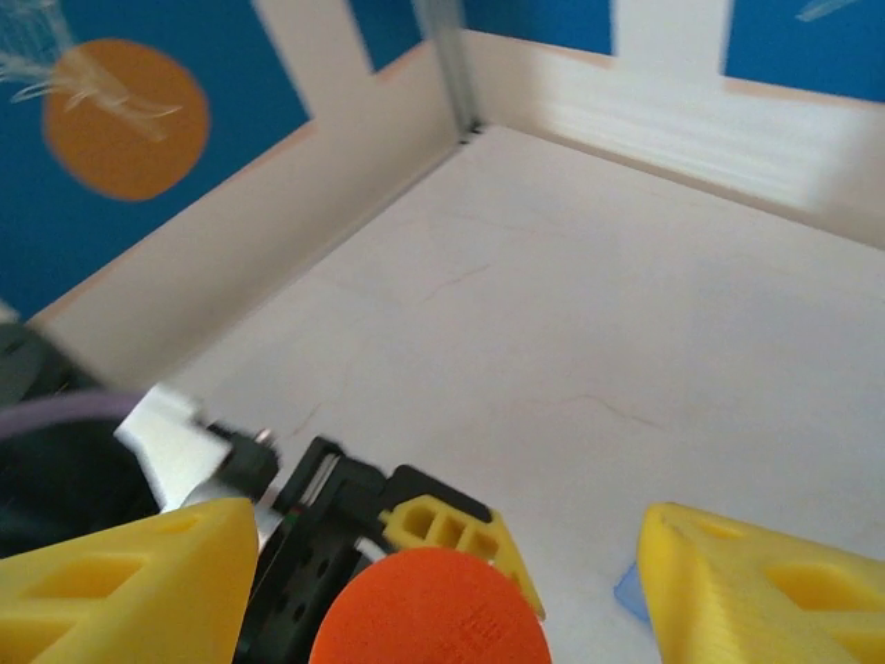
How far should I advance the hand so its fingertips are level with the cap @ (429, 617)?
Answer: ~5 mm
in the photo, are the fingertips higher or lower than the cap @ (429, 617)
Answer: higher
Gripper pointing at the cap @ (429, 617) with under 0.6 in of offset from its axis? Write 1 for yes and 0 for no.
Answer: 0
